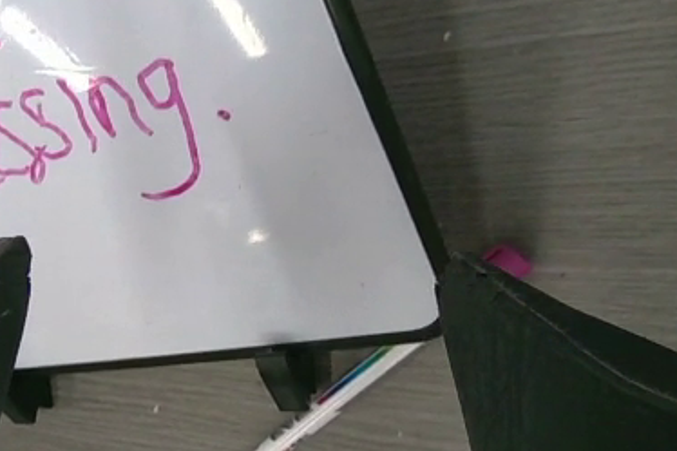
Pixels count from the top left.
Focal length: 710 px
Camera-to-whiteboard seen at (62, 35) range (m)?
0.227 m.
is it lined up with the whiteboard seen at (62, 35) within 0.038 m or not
No.
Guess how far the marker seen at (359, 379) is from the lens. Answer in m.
0.279 m.
